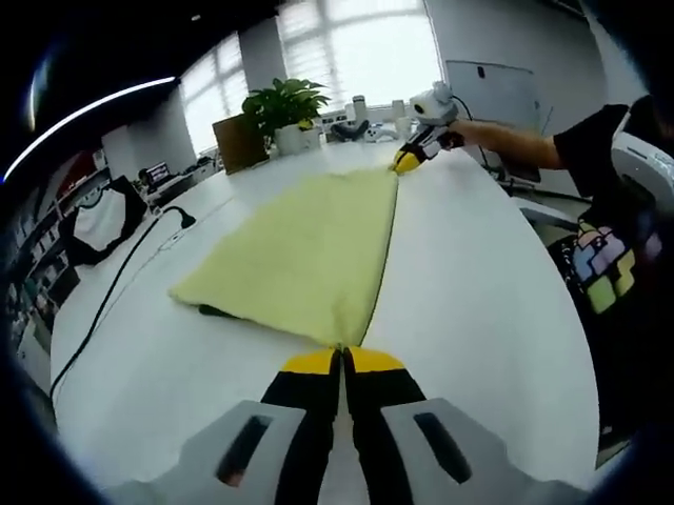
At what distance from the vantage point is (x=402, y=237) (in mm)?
218

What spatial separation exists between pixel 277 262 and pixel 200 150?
4.218 metres

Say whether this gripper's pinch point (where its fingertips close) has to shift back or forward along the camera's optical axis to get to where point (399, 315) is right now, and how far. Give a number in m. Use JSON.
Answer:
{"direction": "forward", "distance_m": 0.020}

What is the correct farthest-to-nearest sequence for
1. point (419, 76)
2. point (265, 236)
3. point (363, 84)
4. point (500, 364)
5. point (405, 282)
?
1. point (363, 84)
2. point (419, 76)
3. point (265, 236)
4. point (405, 282)
5. point (500, 364)

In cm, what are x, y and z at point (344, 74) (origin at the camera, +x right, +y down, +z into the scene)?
(0.1, -192.9, 186.7)

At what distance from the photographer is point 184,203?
0.610 m

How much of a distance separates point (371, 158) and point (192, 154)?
4.246 meters

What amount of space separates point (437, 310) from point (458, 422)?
99mm

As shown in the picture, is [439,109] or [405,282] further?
[439,109]

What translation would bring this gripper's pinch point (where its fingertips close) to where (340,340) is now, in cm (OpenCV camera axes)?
(0.0, 0.5, 0.3)

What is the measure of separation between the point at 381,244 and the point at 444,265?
0.063 m

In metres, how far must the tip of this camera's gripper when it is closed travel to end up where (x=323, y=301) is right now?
0.037

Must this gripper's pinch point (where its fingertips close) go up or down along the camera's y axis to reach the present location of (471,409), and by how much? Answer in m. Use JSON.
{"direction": "down", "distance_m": 0.034}

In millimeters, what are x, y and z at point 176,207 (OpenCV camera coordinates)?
(-346, -87, 352)

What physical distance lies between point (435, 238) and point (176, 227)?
52.3 cm

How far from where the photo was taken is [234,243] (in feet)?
0.849

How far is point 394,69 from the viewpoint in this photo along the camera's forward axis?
1.693 m

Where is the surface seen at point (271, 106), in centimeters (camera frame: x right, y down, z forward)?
(-30.1, -58.5, 73.2)

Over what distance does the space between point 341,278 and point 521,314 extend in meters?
0.144

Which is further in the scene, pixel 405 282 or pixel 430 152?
pixel 430 152

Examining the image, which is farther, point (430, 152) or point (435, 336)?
point (430, 152)

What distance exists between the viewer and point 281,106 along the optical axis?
75.8cm

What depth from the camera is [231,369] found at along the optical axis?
123 mm

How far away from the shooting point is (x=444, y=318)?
133mm

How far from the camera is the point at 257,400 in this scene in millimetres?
104

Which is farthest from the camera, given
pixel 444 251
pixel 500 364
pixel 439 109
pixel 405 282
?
pixel 439 109

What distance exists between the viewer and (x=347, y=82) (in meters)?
1.928
